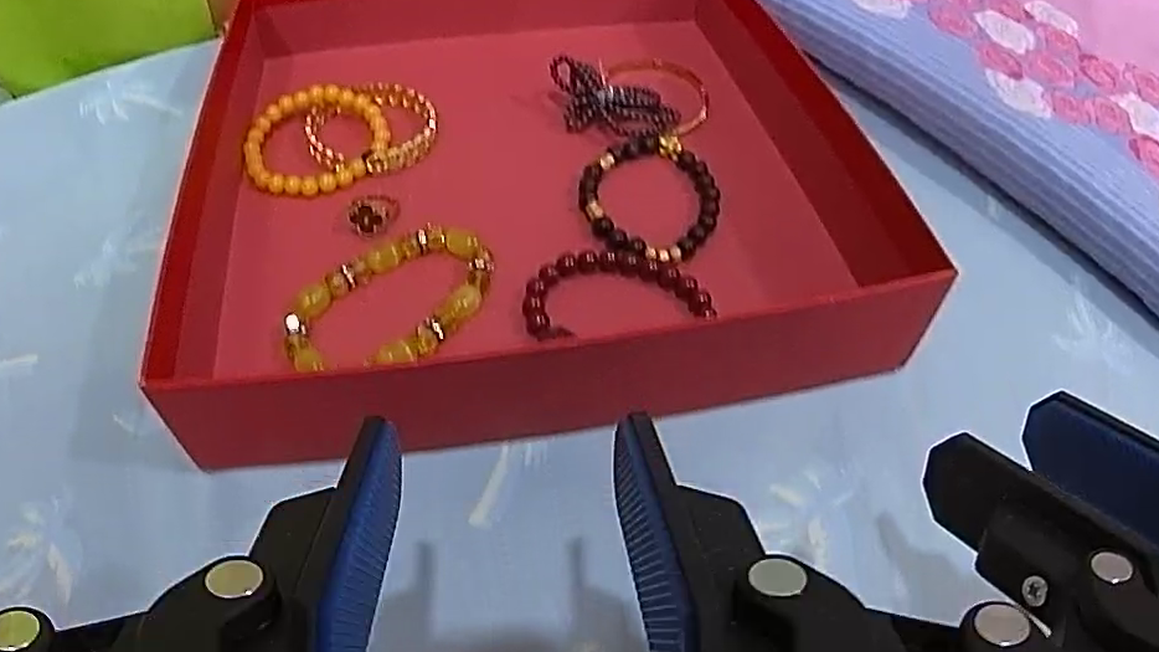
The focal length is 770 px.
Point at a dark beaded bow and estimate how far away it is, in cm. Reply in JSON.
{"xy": [596, 102], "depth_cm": 32.9}
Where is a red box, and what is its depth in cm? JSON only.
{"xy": [829, 249], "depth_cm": 28.0}
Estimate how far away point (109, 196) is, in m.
0.314
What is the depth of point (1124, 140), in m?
0.275
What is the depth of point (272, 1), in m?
0.361
